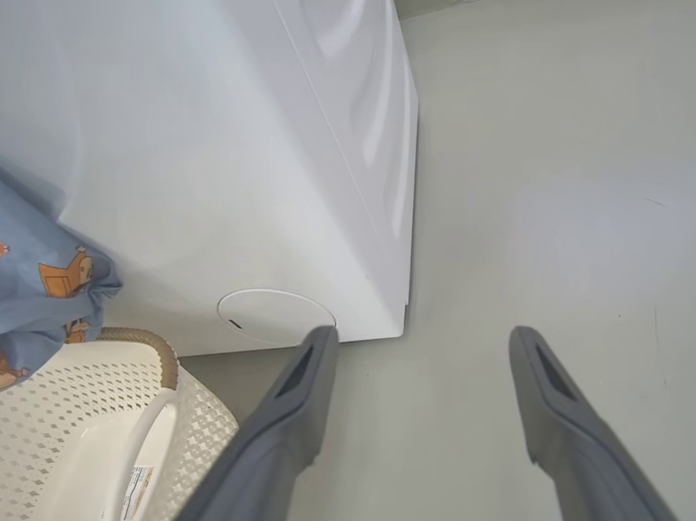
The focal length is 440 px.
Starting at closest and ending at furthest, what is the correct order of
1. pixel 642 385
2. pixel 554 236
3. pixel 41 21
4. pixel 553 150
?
pixel 41 21, pixel 642 385, pixel 554 236, pixel 553 150

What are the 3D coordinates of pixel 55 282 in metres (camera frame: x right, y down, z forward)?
(-0.207, 0.015, 0.333)

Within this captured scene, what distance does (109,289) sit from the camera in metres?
0.373

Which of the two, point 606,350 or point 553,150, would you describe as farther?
point 553,150

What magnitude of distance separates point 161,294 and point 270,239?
0.142 metres

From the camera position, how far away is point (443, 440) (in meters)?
0.376

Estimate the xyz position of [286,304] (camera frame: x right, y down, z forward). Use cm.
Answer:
(-5.4, 3.9, 39.9)

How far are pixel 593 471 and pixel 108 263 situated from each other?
376mm

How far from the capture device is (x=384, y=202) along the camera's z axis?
1.327ft

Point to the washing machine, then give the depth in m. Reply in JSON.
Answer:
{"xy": [197, 127], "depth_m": 0.249}

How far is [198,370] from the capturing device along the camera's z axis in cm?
52.4

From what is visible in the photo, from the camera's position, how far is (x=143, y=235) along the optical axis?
13.12 inches

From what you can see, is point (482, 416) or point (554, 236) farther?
point (554, 236)

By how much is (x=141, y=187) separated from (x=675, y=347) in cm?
43.5

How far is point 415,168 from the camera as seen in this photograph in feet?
1.926

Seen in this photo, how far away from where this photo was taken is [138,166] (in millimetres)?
277

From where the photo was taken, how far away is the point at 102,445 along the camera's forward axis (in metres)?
0.519

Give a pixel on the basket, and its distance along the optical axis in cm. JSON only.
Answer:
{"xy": [19, 445], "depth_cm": 49.2}

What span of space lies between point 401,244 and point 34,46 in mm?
321
